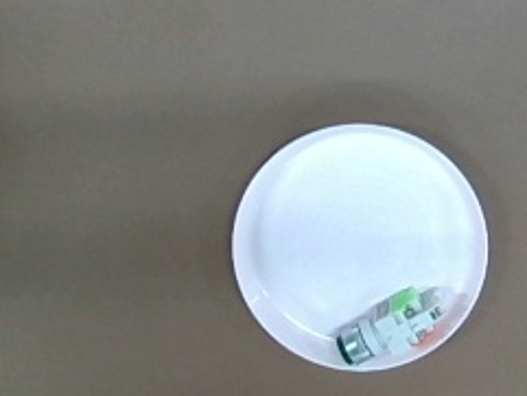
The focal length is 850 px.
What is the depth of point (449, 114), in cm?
61.4
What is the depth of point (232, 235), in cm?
61.0
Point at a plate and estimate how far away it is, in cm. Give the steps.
Position in the image: (355, 215)
Edge pixels: (232, 248), (486, 248)
Apparent size = 486 - 232 = 254 px
True size ~ 18.5 cm
Distance from the camera = focal length * true size / apparent size = 850 * 18.5 / 254 = 61.9 cm
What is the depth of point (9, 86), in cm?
61.5
